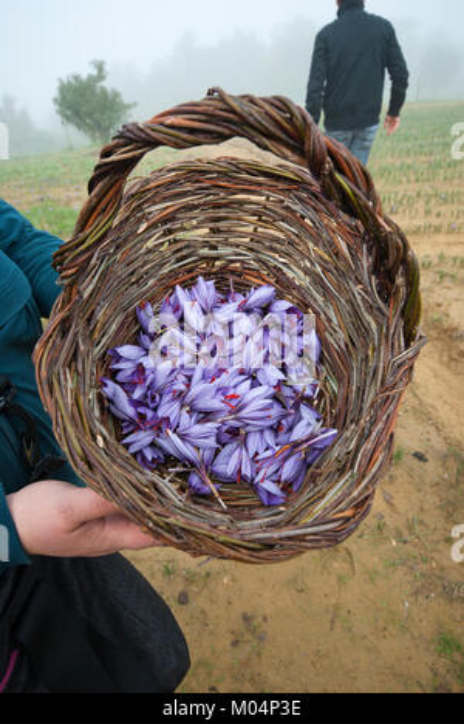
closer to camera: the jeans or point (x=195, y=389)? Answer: point (x=195, y=389)
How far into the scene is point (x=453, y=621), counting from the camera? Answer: 4.8 ft
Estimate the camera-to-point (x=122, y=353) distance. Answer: 3.8 ft
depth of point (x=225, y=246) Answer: 4.3 ft
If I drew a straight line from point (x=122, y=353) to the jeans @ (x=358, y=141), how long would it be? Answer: 8.4 ft
